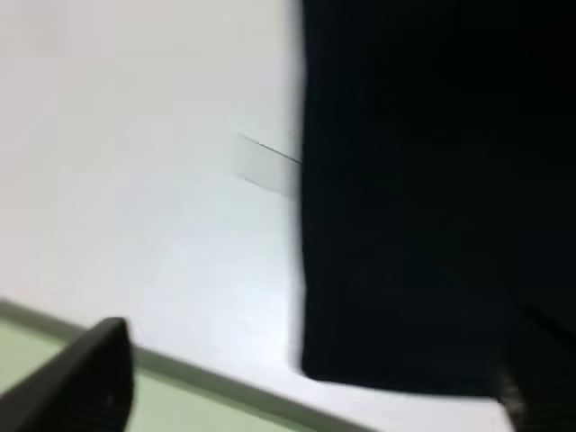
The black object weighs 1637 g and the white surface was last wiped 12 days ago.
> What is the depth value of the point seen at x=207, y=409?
283 millimetres or so.
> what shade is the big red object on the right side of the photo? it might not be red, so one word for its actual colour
Black
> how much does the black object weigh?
The black object weighs 1637 g.
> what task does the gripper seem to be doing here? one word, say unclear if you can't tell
Unclear
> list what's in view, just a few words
large black object, white surface, pale green area, dark gripper tips
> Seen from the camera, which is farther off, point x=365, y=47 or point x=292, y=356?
It's point x=292, y=356.
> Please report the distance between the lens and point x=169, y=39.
Point x=169, y=39 sits about 234 millimetres away.
